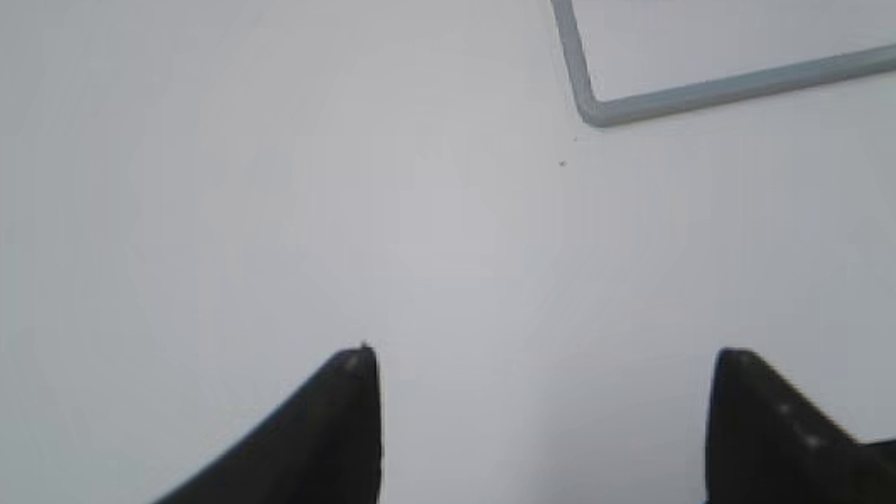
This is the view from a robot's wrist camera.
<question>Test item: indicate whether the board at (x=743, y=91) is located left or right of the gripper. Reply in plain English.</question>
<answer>The lateral correction needed for the board at (x=743, y=91) is to the right.</answer>
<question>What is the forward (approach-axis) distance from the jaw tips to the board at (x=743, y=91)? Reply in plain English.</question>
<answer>The approach depth from the fingertips to the board at (x=743, y=91) is about 25.6 cm.</answer>
